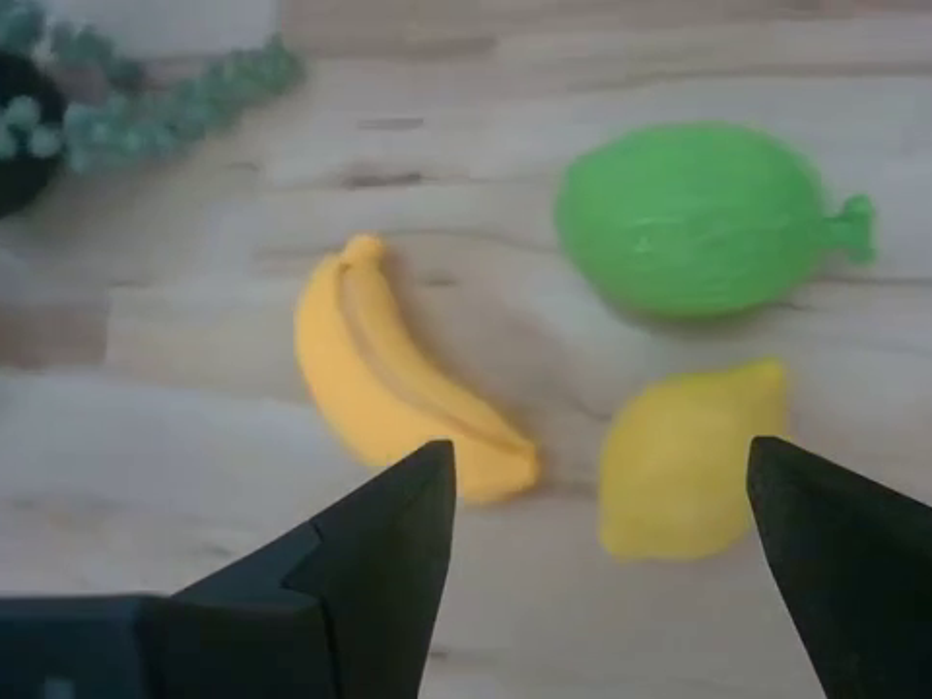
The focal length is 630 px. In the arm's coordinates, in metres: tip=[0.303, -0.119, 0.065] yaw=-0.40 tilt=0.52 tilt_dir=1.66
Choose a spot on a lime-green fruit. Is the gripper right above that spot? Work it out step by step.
Lime-green fruit: pixel (709, 220)
Going straight down, the gripper lands at: (636, 447)
Gap right in the image ~ 0.018 m
Gap up in the image ~ 0.053 m
Image right, in the arm's axes = (cos(yaw), sin(yaw)) = (cos(-0.40), sin(-0.40)) = (0.921, -0.389)
Image up, in the arm's axes = (-sin(yaw), cos(yaw)) = (0.389, 0.921)
Move = gap right * image right + gap up * image up = 0.018 * (0.921, -0.389) + 0.053 * (0.389, 0.921) = (0.037, 0.042) m
Goal = tip + move = (0.303, -0.119) + (0.037, 0.042) = (0.340, -0.077) m
Length of the move = sqrt(0.037**2 + 0.042**2) = 0.056 m
Lined up (within 0.02 m)? 0.056 >= 0.02, so no
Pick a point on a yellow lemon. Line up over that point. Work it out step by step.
Yellow lemon: pixel (686, 461)
Going straight down, the gripper lands at: (636, 447)
Gap right in the image ~ 0.012 m
Gap up in the image ~ -0.003 m
Image right, in the arm's axes = (cos(yaw), sin(yaw)) = (cos(-0.40), sin(-0.40)) = (0.921, -0.389)
Image up, in the arm's axes = (-sin(yaw), cos(yaw)) = (0.389, 0.921)
Move = gap right * image right + gap up * image up = 0.012 * (0.921, -0.389) + (-0.003) * (0.389, 0.921) = (0.010, -0.007) m
Goal = tip + move = (0.303, -0.119) + (0.010, -0.007) = (0.313, -0.126) m
Length of the move = sqrt(0.010**2 + (-0.007)**2) = 0.012 m
Lined up to begin with (within 0.02 m)? 0.012 < 0.02, so yes
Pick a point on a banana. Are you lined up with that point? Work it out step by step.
Banana: pixel (406, 379)
Going straight down, the gripper lands at: (636, 447)
Gap right in the image ~ -0.066 m
Gap up in the image ~ 0.018 m
Image right, in the arm's axes = (cos(yaw), sin(yaw)) = (cos(-0.40), sin(-0.40)) = (0.921, -0.389)
Image up, in the arm's axes = (-sin(yaw), cos(yaw)) = (0.389, 0.921)
Move = gap right * image right + gap up * image up = -0.066 * (0.921, -0.389) + 0.018 * (0.389, 0.921) = (-0.054, 0.042) m
Goal = tip + move = (0.303, -0.119) + (-0.054, 0.042) = (0.249, -0.077) m
Length of the move = sqrt((-0.054)**2 + 0.042**2) = 0.068 m
Lined up (within 0.02 m)? 0.068 >= 0.02, so no
